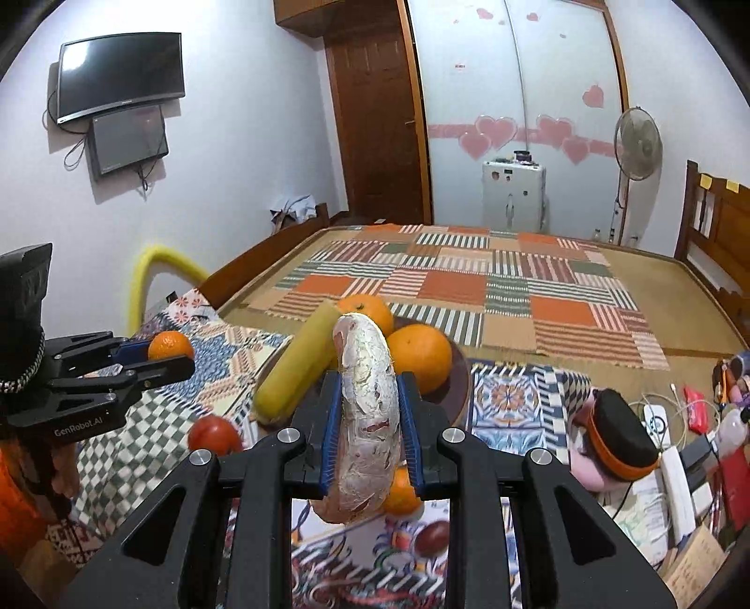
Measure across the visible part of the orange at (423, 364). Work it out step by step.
Actual size ≈ 5.8 cm
Edge pixels: (413, 324), (431, 391)
Size in pixels = √((431 − 413)² + (391 − 324)²) = 69 px
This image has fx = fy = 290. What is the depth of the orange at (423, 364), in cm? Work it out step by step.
Distance = focal length × actual size ÷ size in pixels = 290 × 5.8 ÷ 69 = 24.4 cm
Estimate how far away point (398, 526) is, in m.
0.155
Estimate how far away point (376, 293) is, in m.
0.810
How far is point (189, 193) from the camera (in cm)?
124.9
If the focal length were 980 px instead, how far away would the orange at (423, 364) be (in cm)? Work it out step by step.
Distance = focal length × actual size ÷ size in pixels = 980 × 5.8 ÷ 69 = 82.4 cm
